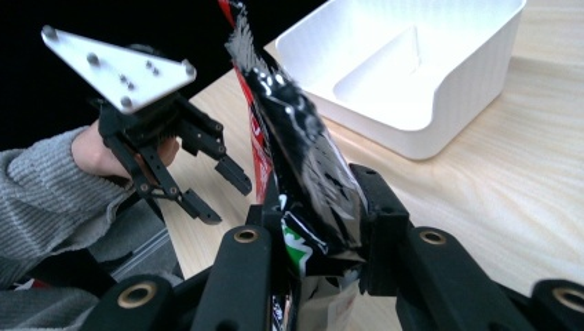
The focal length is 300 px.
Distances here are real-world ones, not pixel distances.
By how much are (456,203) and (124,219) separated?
1.567 meters

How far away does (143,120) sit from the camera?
253mm

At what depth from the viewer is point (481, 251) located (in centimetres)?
21.3

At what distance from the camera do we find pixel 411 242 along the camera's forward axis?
0.071 metres

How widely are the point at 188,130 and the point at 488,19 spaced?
292 millimetres

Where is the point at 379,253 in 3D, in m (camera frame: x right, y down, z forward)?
(0.022, 0.022, 0.076)

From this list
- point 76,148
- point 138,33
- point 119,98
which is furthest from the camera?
point 138,33

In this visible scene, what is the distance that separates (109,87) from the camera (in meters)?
0.212

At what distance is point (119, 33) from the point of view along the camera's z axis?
68.6cm

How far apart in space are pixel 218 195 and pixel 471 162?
0.274m

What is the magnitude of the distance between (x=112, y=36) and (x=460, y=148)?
75.2 centimetres

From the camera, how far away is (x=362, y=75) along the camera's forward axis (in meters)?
0.323

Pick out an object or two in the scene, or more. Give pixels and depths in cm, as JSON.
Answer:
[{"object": "tub", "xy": [405, 76], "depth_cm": 36.7}, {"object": "crinkled foil", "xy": [303, 159], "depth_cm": 7.0}]

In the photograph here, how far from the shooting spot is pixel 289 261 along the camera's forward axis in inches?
2.94

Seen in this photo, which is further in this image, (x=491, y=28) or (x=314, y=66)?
(x=314, y=66)

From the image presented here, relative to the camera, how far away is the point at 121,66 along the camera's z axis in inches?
8.47

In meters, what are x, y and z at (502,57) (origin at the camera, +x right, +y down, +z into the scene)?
(0.180, -0.092, 0.253)

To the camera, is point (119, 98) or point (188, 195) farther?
point (188, 195)
